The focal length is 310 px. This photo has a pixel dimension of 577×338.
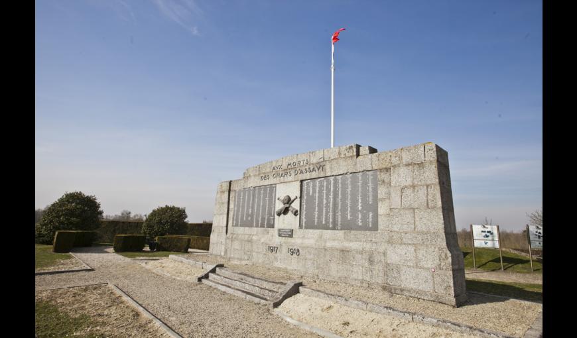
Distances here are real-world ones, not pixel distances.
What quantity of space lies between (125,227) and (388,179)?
2773 centimetres

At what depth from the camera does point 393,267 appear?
28.3 ft

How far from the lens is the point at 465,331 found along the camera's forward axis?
230 inches

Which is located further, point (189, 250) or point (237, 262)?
point (189, 250)

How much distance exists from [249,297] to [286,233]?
3290 mm

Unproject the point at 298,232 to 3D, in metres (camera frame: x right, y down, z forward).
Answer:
(0.37, 2.41, 11.78)

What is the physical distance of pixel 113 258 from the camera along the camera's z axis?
1778cm

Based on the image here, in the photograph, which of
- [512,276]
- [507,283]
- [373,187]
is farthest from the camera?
[512,276]

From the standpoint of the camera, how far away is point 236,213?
608 inches

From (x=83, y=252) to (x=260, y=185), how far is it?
13896 mm

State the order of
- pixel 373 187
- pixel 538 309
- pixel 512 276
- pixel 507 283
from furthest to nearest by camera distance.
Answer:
pixel 512 276, pixel 507 283, pixel 373 187, pixel 538 309

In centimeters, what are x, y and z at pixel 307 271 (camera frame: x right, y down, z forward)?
(67, 362, 1094)

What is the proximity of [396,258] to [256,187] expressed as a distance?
7.60m

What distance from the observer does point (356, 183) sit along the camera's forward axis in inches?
400

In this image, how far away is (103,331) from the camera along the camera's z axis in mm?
6723

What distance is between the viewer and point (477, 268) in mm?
18875

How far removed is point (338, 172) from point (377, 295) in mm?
4211

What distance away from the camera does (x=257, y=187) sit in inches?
570

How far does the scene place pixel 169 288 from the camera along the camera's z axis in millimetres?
10852

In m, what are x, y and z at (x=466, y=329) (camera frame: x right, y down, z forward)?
(3.37, 3.05, 5.86)

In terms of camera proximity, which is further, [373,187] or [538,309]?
[373,187]

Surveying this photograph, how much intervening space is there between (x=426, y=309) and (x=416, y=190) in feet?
9.99

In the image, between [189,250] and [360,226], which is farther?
[189,250]
